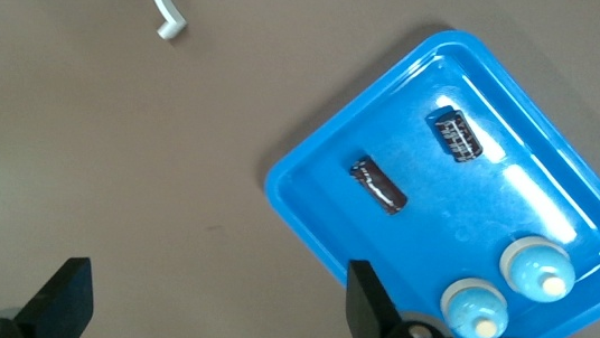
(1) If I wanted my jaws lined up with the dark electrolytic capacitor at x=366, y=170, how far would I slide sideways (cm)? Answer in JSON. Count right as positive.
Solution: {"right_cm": 13.4}
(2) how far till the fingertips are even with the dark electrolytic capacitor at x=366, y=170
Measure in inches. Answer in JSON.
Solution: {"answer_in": 11.2}
